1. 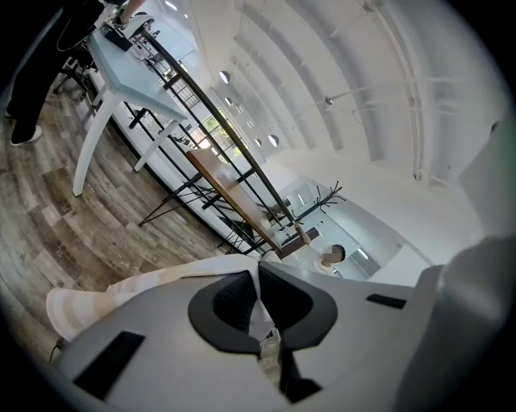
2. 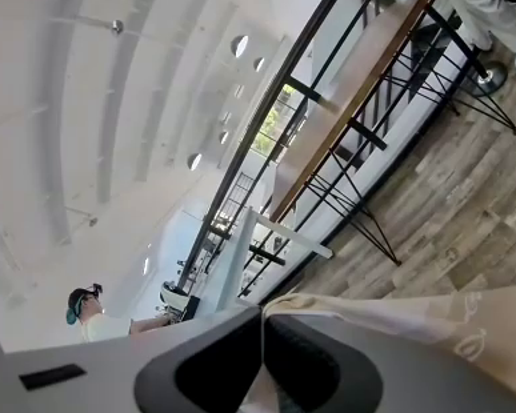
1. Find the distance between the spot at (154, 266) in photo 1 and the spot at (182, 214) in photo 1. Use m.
Best guess: 0.677 m.
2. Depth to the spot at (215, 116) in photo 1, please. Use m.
0.914 m, roughly.
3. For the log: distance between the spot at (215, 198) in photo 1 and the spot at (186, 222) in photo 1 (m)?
roughly 0.446 m
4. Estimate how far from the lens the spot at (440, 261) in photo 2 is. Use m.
The camera is 0.683 m from the spot at (440, 261) in photo 2.
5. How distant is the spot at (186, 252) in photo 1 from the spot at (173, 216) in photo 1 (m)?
Close to 0.399 m.
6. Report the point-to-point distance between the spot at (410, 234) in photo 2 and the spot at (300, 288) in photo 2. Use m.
That's roughly 1.038 m.
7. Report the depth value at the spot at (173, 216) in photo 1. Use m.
It's roughly 1.118 m from the lens.
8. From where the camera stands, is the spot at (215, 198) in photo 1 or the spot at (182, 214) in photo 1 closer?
Pretty sure it's the spot at (182, 214) in photo 1.
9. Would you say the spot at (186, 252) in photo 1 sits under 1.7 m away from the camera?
Yes
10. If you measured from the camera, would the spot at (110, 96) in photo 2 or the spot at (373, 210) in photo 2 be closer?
The spot at (373, 210) in photo 2, it seems.
